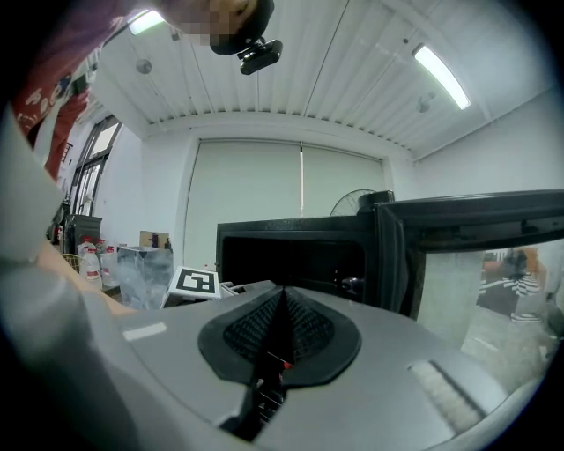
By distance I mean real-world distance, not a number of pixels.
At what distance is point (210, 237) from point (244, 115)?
6.247ft

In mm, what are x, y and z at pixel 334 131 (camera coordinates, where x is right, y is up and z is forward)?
(817, 1475, 1824)

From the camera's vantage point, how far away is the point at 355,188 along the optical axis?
2.074 m

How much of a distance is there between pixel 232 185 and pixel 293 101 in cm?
151.7

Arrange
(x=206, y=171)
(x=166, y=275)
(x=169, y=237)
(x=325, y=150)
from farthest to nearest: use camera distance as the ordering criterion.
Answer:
1. (x=325, y=150)
2. (x=206, y=171)
3. (x=169, y=237)
4. (x=166, y=275)

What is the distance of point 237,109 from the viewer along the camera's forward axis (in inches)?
64.28

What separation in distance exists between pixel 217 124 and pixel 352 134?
2.192m

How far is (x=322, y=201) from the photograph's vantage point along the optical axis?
1985 millimetres

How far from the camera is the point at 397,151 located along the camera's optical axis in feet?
6.601

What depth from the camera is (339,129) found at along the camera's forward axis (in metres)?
1.840

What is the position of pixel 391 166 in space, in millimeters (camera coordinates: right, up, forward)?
(2060, 1071, 2016)

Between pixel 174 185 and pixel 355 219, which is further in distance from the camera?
pixel 174 185

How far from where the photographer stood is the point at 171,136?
1.593m

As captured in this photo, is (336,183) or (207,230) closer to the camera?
(207,230)

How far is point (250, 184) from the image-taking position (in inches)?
73.96

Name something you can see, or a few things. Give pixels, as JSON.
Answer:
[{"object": "door", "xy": [476, 265]}, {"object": "fridge", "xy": [291, 256]}]

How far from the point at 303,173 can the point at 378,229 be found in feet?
6.742

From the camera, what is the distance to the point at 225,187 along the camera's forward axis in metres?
1.831
